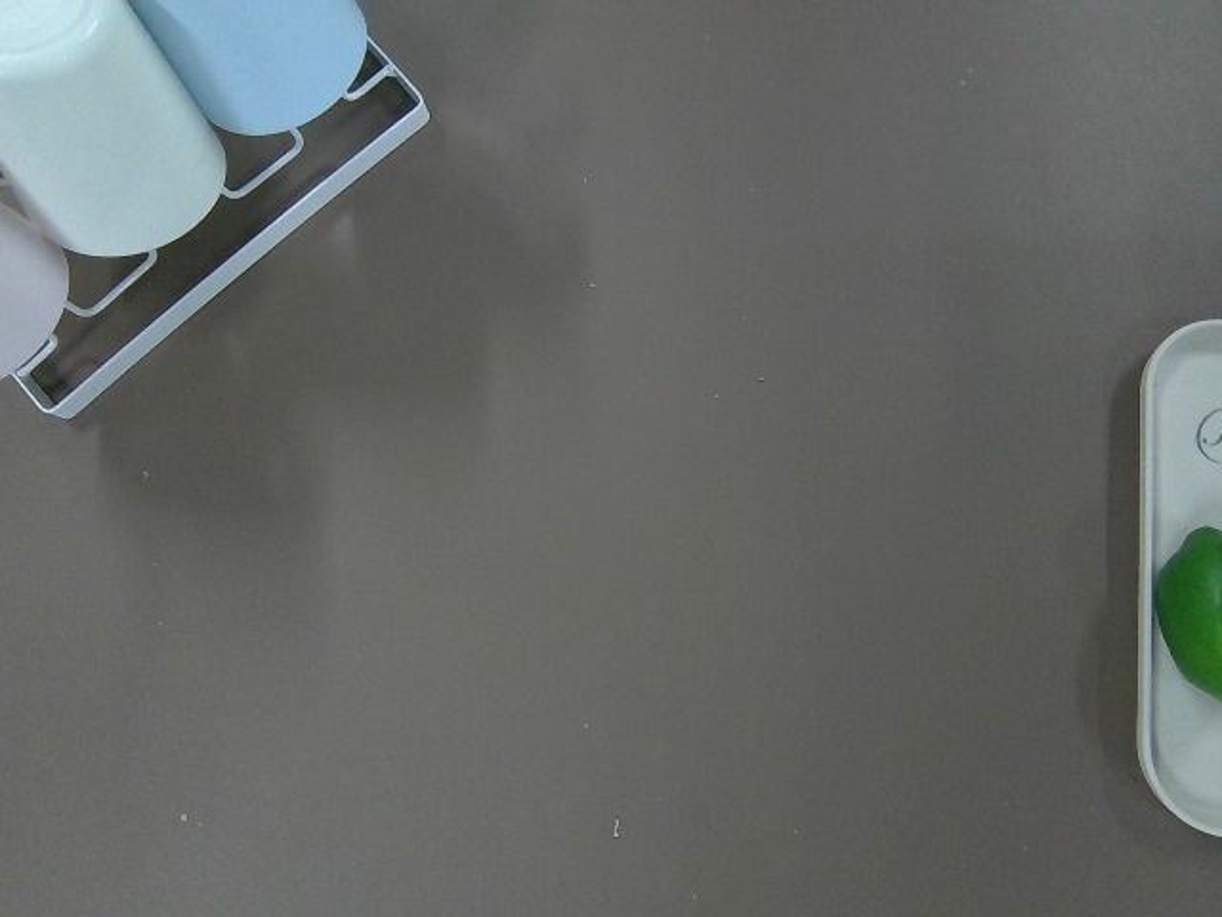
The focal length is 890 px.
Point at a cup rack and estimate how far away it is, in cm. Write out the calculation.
Position in the image: (146, 295)
Endpoints: (17, 380), (396, 65)
Span in the image = sqrt((396 - 17)^2 + (380 - 65)^2) = 493 px
Physical span: about 22.8 cm
Depth = focal length * physical span / span in the image = 890 * 22.8 / 493 = 41.2 cm
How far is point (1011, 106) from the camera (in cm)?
42.5
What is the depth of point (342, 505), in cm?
40.5
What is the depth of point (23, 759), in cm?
39.1
